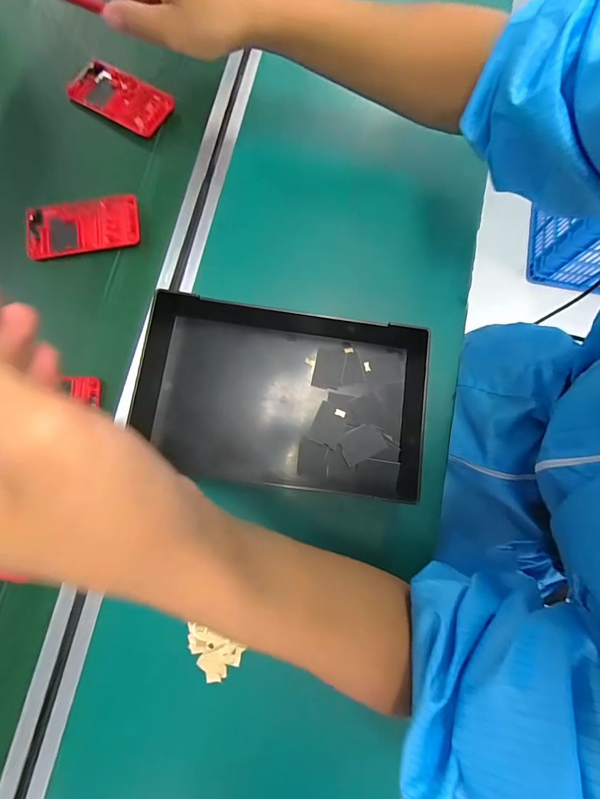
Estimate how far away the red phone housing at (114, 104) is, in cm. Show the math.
Opposite edges: (76, 76), (165, 121)
True size ≈ 11.8 cm
Size in the image = √((165 - 76)² + (121 - 76)²) = 100 px
Focal length ≈ 350 px
Distance from the camera = focal length · true size / size in the image = 350 · 11.8 / 100 = 41.3 cm
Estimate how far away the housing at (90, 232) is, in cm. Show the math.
Opposite edges: (25, 236), (139, 218)
True size ≈ 12.6 cm
Size in the image = √((139 - 25)² + (236 - 218)²) = 115 px
Distance from the camera = focal length · true size / size in the image = 350 · 12.6 / 115 = 38.3 cm
